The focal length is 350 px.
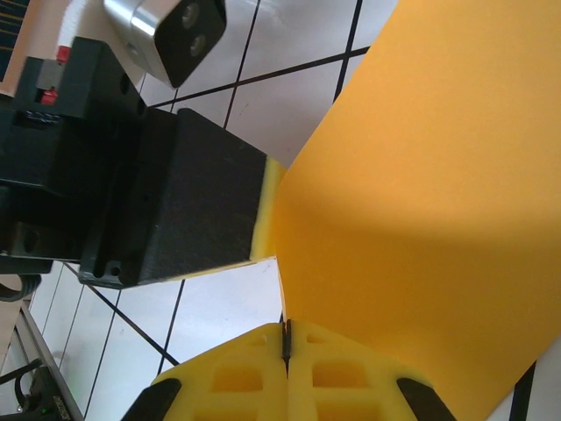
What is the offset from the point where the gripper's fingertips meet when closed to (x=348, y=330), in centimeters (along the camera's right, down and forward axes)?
(2.5, 1.1, 4.2)

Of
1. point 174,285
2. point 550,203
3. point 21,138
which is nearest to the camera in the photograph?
point 21,138

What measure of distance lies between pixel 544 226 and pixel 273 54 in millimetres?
191

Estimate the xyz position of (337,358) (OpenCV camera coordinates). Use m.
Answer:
(0.012, 0.030, 0.071)

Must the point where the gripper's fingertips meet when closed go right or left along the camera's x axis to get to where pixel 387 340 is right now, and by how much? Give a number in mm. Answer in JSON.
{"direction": "right", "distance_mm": 38}

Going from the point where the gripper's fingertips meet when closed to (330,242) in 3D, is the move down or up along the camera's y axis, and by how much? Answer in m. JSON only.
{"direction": "up", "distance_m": 0.023}

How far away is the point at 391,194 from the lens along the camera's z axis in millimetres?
140

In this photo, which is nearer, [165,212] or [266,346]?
[266,346]

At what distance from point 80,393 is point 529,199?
0.39 metres

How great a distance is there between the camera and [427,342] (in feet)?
0.40

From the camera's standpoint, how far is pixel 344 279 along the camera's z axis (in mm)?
138

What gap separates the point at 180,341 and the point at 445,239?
18.3 cm

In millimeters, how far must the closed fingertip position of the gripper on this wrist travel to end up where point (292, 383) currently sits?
31

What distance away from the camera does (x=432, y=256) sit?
12.5 cm

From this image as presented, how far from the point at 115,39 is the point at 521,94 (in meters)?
0.15

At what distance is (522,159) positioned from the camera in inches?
4.52

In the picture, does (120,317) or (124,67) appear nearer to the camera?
(124,67)

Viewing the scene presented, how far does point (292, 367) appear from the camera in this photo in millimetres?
67

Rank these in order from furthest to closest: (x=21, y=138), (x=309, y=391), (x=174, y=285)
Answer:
(x=174, y=285)
(x=21, y=138)
(x=309, y=391)

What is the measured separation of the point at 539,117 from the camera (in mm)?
114

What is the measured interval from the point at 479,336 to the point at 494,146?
0.07 metres

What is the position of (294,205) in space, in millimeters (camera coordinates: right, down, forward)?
(6, -3, 139)

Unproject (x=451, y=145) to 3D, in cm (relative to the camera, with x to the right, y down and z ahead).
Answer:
(6.6, -2.6, 13.1)

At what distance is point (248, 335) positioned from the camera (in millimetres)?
82

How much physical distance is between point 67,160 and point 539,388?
0.15 metres

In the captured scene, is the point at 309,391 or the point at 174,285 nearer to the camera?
the point at 309,391

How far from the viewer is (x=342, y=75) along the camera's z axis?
18.4 cm
